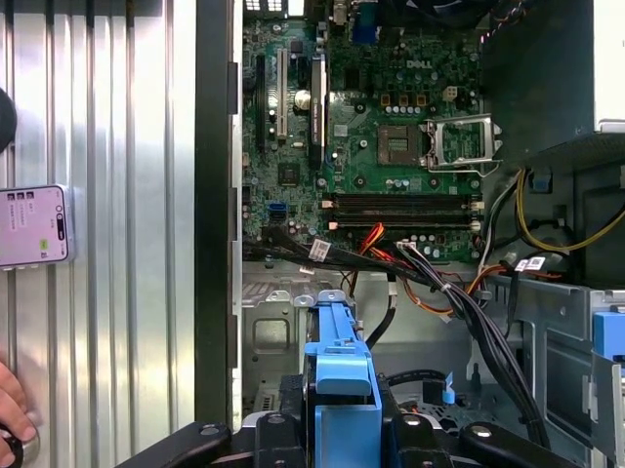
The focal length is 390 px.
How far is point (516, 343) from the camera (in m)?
0.366
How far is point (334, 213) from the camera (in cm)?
37.4
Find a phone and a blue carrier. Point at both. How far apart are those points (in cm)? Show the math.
Phone: pixel (34, 225), depth: about 37.8 cm
Blue carrier: pixel (338, 363), depth: about 13.1 cm
Offset in the image plane: about 28.7 cm
Depth offset = 37.8 - 13.1 = 24.7 cm
Distance = sqrt(offset in the image plane^2 + depth offset^2) = sqrt(28.7^2 + 24.7^2) = 37.9 cm
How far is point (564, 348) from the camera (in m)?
0.273
